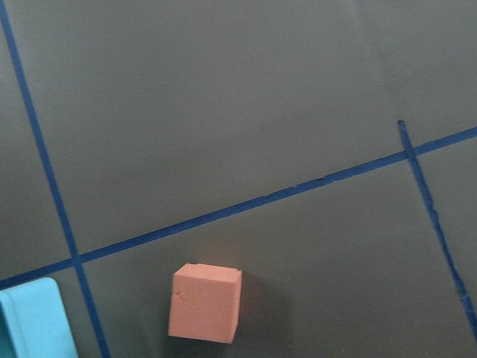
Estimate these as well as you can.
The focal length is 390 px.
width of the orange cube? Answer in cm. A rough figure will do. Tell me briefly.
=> Approximately 7 centimeters.
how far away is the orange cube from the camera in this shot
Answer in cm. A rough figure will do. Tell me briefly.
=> Close to 38 centimeters.
